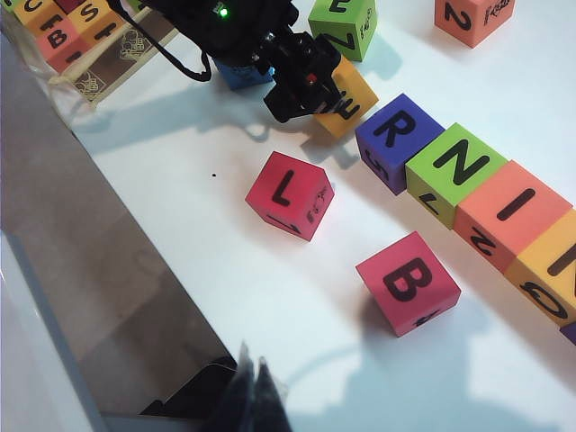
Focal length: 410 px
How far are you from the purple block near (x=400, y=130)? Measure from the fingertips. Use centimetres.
26.7
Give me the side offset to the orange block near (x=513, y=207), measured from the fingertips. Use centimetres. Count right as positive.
15.4
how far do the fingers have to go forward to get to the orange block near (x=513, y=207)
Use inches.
7.1
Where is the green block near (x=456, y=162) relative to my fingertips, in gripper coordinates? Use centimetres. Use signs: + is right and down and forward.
12.4, 4.3, 21.7
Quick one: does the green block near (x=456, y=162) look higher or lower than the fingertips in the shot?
Higher.
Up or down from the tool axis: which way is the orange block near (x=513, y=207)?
down
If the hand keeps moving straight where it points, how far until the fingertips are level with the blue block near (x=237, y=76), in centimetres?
38.8
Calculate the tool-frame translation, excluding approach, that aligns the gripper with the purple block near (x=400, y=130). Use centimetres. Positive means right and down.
8.9, 3.0
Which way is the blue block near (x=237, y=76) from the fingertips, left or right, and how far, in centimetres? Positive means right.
-5.9
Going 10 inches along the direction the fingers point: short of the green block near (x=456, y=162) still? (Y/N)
N.
